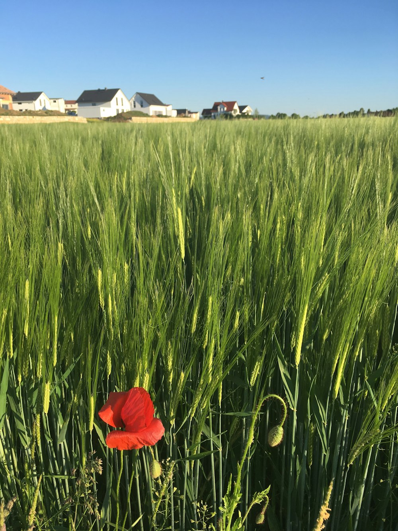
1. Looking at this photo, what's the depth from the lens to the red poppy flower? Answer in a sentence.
The red poppy flower is at a depth of 53.3 cm.
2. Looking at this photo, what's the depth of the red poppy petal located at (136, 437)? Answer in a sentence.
The red poppy petal located at (136, 437) has a depth from the camera of 53.3 cm.
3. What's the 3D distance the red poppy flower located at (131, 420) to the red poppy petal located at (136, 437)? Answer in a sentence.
In the real scene, the red poppy flower located at (131, 420) and the red poppy petal located at (136, 437) are separated by 1.9 cm, point to point.
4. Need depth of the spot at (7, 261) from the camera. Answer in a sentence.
The camera sees the spot at (7, 261) at a depth of 54.2 cm.
